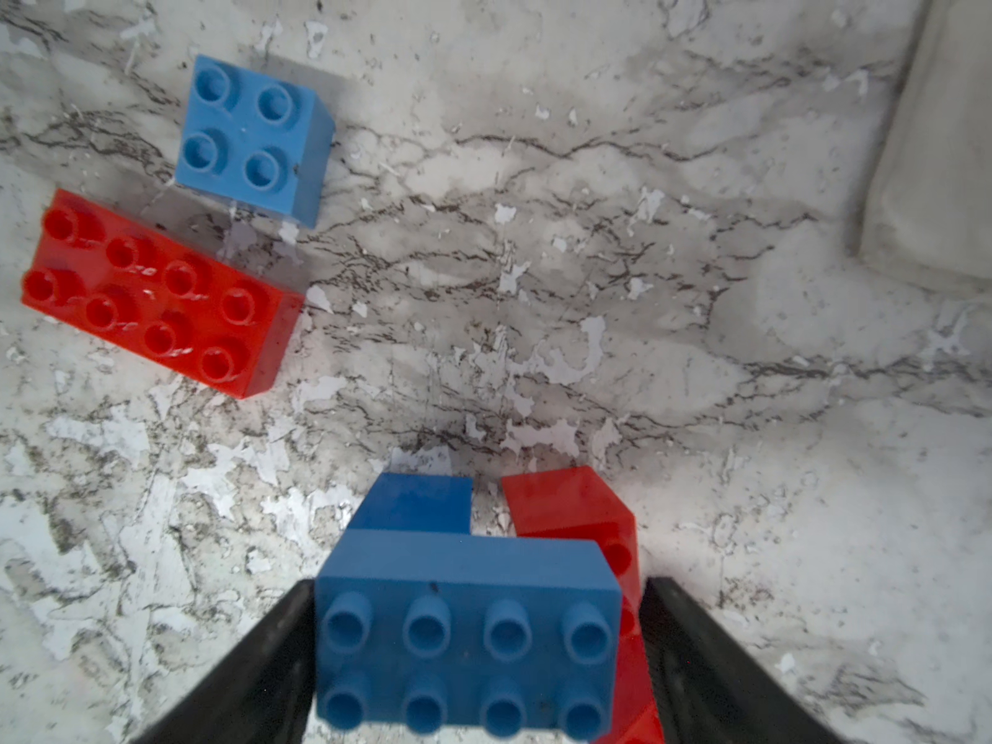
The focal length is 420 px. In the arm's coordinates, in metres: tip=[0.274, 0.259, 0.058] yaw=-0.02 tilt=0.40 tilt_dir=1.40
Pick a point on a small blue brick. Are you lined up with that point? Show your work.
Small blue brick: at (257, 132)
Where the gripper would land: (476, 607)
Error right in the picture ~ -0.059 m
Error up in the picture ~ 0.108 m
Picture right, in the arm's axes = (cos(yaw), sin(yaw)) = (cos(-0.02), sin(-0.02)) = (1.000, -0.020)
Picture up, in the arm's axes = (-sin(yaw), cos(yaw)) = (0.020, 1.000)
Move = error right * picture right + error up * picture up = -0.059 * (1.000, -0.020) + 0.108 * (0.020, 1.000) = (-0.057, 0.109) m
Target = tip + move = (0.274, 0.259) + (-0.057, 0.109) = (0.217, 0.368) m
Distance to move = sqrt((-0.057)**2 + 0.109**2) = 0.123 m
Lined up (within 0.02 m)? 0.123 >= 0.02, so no
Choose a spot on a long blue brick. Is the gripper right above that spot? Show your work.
Long blue brick: at (410, 502)
Where the gripper would land: (476, 607)
Error right in the picture ~ -0.017 m
Error up in the picture ~ 0.014 m
Picture right, in the arm's axes = (cos(yaw), sin(yaw)) = (cos(-0.02), sin(-0.02)) = (1.000, -0.020)
Picture up, in the arm's axes = (-sin(yaw), cos(yaw)) = (0.020, 1.000)
Move = error right * picture right + error up * picture up = -0.017 * (1.000, -0.020) + 0.014 * (0.020, 1.000) = (-0.017, 0.014) m
Target = tip + move = (0.274, 0.259) + (-0.017, 0.014) = (0.257, 0.273) m
Distance to move = sqrt((-0.017)**2 + 0.014**2) = 0.022 m
Lined up (within 0.02 m)? 0.022 >= 0.02, so no
